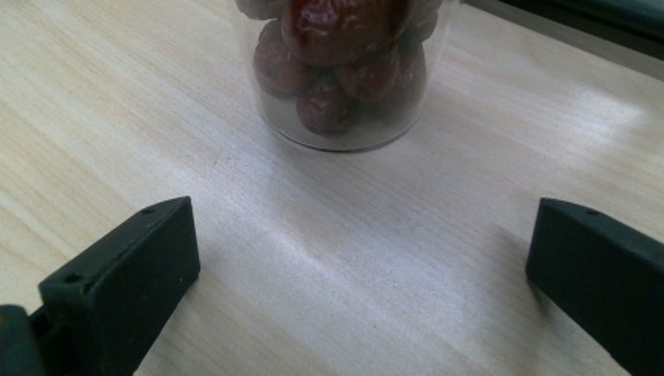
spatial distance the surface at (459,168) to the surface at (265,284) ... 2.8 inches
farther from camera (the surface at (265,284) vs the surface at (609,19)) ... the surface at (609,19)
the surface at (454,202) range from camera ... 4.2 inches
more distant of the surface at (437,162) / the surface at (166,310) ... the surface at (437,162)
